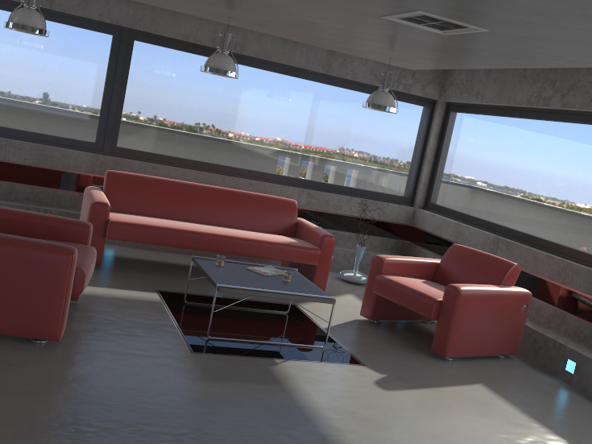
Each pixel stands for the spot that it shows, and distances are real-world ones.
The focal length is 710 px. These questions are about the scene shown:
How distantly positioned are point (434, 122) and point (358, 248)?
7.32ft

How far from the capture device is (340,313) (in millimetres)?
7175

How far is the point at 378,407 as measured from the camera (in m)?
4.83

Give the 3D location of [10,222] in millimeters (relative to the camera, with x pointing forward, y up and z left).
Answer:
(5469, -6, 2189)

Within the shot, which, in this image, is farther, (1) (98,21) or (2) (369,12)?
(1) (98,21)

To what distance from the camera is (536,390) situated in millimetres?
5931

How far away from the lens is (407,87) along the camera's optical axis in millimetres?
9478

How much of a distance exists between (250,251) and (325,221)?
90.2 inches

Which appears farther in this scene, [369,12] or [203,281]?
[203,281]

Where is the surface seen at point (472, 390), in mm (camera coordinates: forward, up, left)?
(5587, -1313, -1375)

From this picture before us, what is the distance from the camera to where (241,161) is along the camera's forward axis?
905 centimetres

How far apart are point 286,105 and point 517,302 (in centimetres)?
401

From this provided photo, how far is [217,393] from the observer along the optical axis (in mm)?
4498

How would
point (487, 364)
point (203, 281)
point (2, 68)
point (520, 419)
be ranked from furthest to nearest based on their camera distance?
1. point (2, 68)
2. point (203, 281)
3. point (487, 364)
4. point (520, 419)

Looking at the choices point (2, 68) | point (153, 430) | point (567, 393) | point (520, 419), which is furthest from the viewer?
point (2, 68)

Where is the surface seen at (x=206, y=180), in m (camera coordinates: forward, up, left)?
(8.79, 0.51, 1.10)

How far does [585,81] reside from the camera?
718 centimetres

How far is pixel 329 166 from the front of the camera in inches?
373

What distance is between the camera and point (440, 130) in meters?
9.77

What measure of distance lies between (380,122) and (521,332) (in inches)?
152

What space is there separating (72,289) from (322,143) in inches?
202

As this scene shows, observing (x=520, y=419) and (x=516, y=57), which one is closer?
(x=520, y=419)

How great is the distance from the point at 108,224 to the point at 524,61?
4.07 meters
